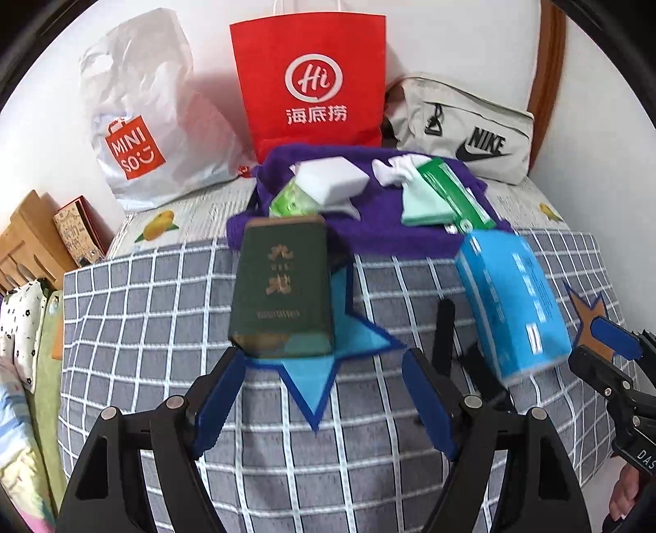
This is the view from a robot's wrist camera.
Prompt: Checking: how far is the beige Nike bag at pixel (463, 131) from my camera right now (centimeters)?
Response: Roughly 33.6 cm.

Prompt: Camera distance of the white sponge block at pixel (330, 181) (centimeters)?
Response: 25.4 cm, roughly.

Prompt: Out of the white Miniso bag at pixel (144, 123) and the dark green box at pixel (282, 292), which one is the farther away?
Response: Looks like the white Miniso bag.

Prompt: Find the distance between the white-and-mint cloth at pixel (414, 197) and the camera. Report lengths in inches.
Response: Estimated at 11.7 in.

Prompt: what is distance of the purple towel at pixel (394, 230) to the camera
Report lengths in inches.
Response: It's about 10.1 in away.

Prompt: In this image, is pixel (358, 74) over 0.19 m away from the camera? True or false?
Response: True

